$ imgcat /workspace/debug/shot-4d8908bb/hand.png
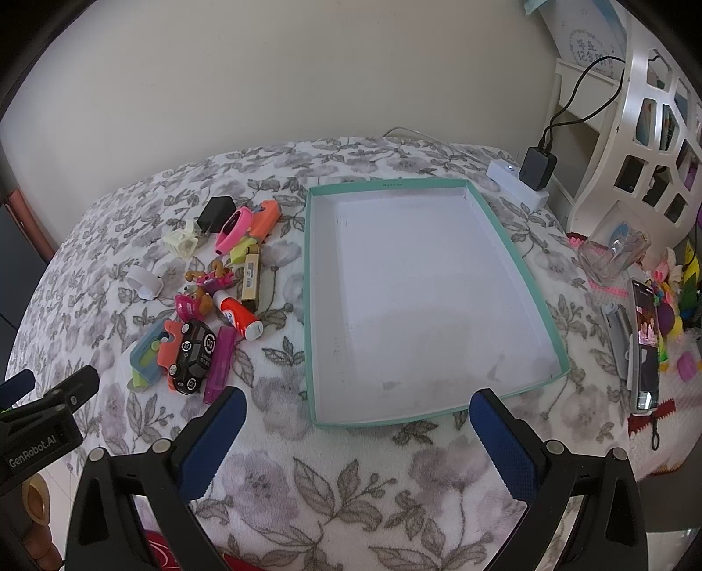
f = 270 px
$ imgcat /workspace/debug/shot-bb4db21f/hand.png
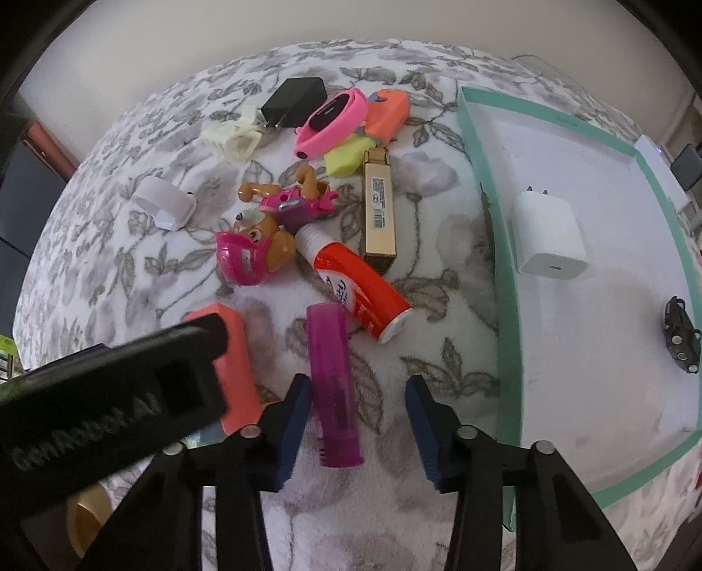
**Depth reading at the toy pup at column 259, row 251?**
12.4 centimetres

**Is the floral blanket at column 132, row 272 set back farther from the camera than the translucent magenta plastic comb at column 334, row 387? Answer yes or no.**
Yes

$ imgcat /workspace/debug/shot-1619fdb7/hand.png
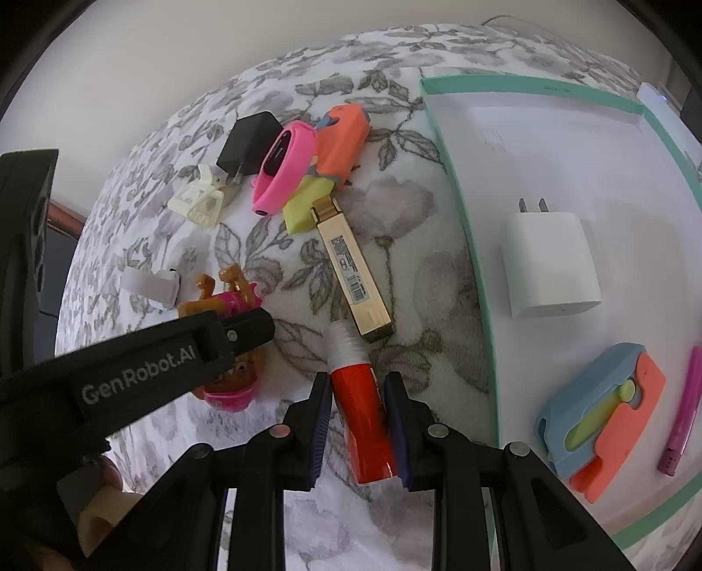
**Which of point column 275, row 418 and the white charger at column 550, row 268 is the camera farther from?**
Point column 275, row 418

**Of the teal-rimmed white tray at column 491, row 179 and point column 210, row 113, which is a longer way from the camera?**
Point column 210, row 113

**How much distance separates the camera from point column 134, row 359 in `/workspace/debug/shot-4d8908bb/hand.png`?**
19.2 centimetres

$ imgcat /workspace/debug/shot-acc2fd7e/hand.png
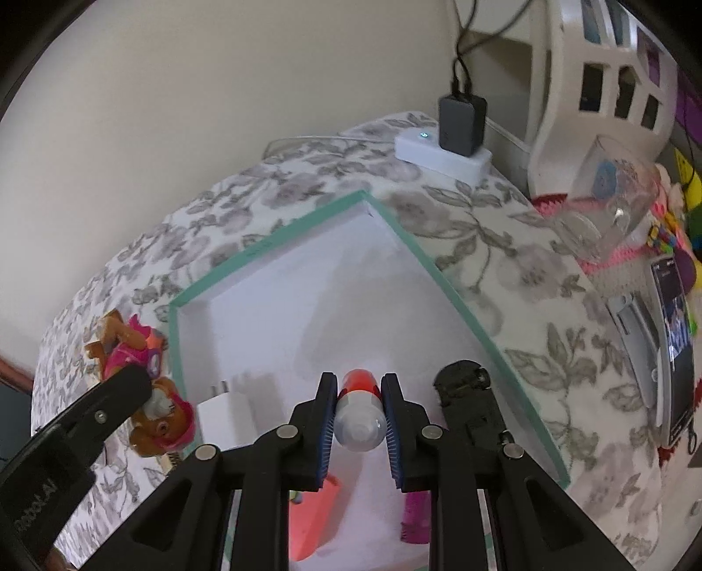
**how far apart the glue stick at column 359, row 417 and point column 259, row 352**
14.8 centimetres

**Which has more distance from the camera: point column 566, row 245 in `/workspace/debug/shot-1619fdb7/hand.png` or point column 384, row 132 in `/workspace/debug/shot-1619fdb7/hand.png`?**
Point column 384, row 132 in `/workspace/debug/shot-1619fdb7/hand.png`

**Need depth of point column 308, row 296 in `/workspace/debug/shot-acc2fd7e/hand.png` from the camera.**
22.9 centimetres

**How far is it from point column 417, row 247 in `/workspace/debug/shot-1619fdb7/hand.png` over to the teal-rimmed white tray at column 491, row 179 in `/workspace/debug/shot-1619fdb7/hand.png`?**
6.3 centimetres

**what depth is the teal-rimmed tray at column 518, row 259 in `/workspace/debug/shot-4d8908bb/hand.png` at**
25.6 centimetres

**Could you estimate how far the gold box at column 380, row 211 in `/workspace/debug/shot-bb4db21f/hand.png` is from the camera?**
13.3 centimetres

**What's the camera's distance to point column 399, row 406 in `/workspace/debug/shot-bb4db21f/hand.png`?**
12.3 centimetres

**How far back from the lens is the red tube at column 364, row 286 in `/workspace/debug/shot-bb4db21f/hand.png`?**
11.7 centimetres

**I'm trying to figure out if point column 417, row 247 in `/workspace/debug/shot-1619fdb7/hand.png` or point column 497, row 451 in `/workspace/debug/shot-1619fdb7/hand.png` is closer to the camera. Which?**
Point column 497, row 451 in `/workspace/debug/shot-1619fdb7/hand.png`

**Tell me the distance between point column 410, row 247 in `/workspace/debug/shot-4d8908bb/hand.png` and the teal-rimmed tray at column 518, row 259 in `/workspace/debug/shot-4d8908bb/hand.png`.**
12.6 centimetres

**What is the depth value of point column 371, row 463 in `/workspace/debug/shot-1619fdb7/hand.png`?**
9.6 centimetres

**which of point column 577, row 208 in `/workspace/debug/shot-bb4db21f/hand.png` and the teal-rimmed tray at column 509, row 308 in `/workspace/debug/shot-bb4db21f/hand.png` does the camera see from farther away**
Point column 577, row 208 in `/workspace/debug/shot-bb4db21f/hand.png`

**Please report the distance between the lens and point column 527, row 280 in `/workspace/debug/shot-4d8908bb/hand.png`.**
24.5 centimetres

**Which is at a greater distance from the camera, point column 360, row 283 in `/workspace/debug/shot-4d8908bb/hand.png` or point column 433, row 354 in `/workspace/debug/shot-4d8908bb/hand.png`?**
Point column 360, row 283 in `/workspace/debug/shot-4d8908bb/hand.png`

